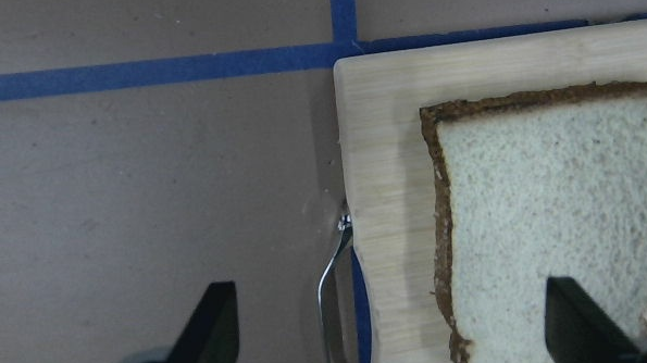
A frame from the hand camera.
To line the tool tip up with the bread near [557, 180], do you move up or down in the image?
=> up
How far left/right must the TCP travel to sit in line with the bread near [557, 180]?
=> right by 71 millimeters
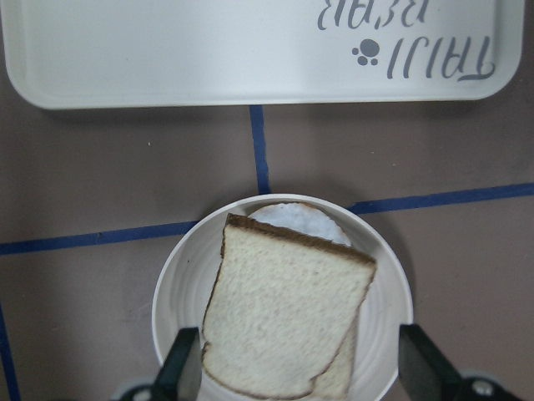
How far left/right must the TCP travel to sit in line with the plate near [186, 280]?
=> left by 79 millimeters
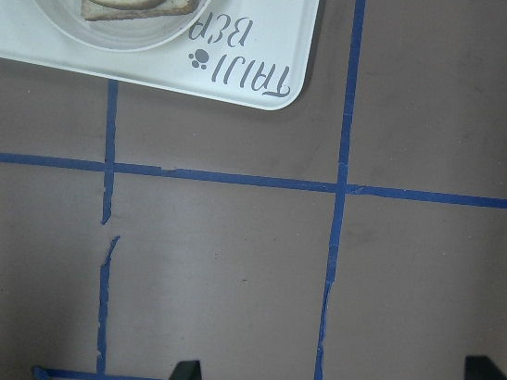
How far left/right must the TCP travel to sit in line with the plate near [131, 35]?
=> left by 182 millimeters
